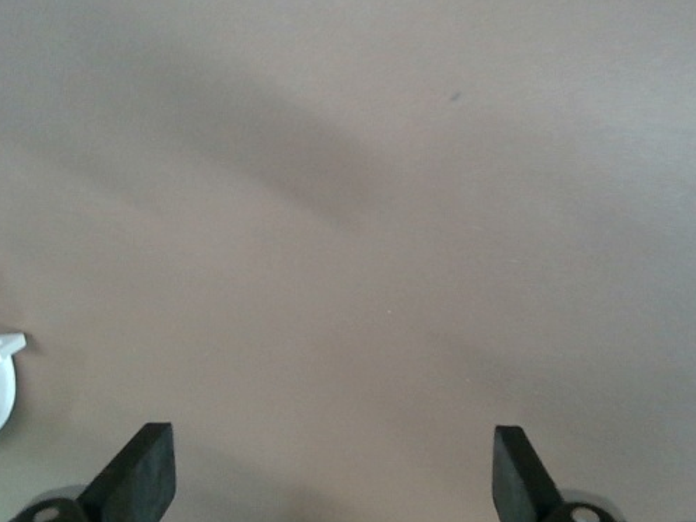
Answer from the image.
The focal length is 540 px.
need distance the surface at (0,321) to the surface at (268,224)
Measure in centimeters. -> The distance is about 19.8 cm.
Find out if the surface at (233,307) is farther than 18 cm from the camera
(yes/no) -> Yes.
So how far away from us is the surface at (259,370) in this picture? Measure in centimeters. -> It's roughly 34.0 cm from the lens.
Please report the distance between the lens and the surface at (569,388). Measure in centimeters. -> About 31.1 cm.
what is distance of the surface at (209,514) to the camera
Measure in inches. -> Roughly 15.6 in from the viewpoint.
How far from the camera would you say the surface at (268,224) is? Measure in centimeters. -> 30.1 cm from the camera.
